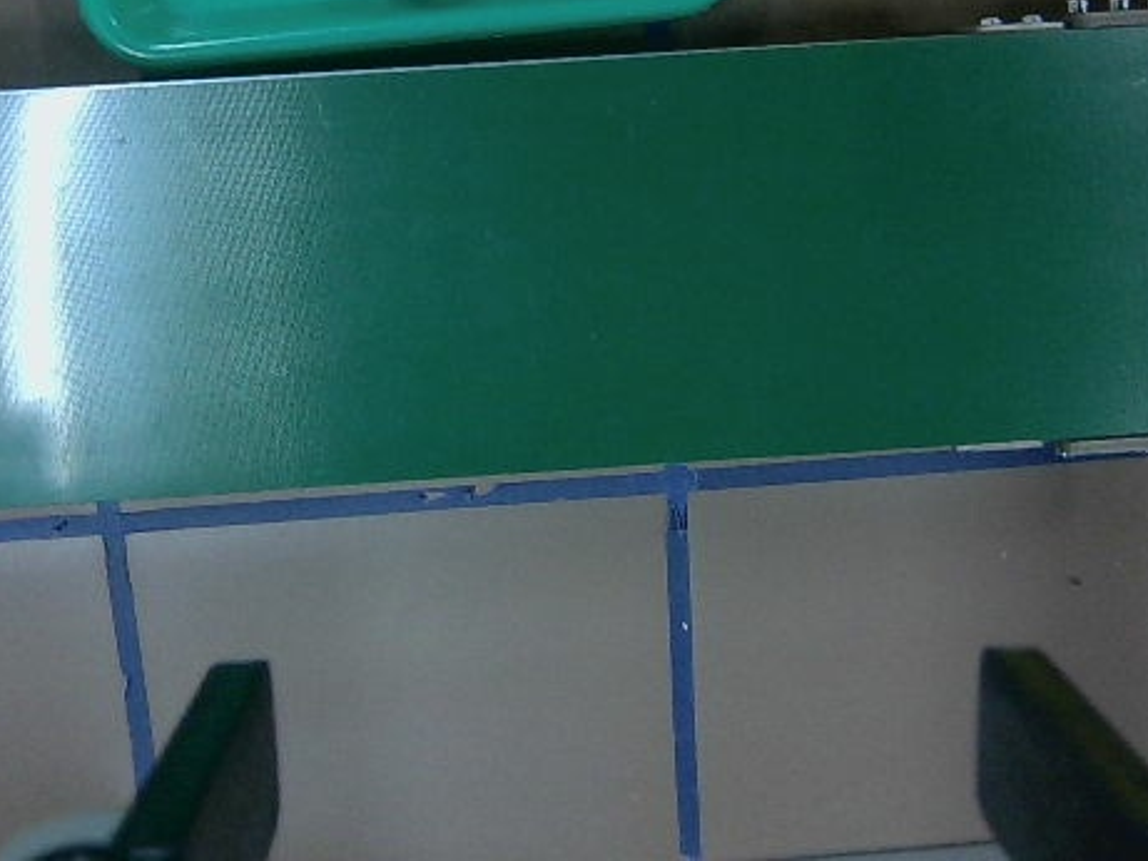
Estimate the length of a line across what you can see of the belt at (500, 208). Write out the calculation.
Physical size ≈ 14.5 cm
Edge pixels: (491, 66), (518, 471)
Size in pixels = √((518 − 491)² + (471 − 66)²) = 406 px
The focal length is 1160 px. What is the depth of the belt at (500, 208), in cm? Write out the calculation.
Depth = focal length × physical size ÷ size in pixels = 1160 × 14.5 ÷ 406 = 41.4 cm
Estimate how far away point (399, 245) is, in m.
0.407
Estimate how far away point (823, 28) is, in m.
0.466
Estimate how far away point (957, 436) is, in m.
0.422
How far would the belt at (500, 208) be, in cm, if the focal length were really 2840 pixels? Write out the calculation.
Depth = focal length × physical size ÷ size in pixels = 2840 × 14.5 ÷ 406 = 101.4 cm
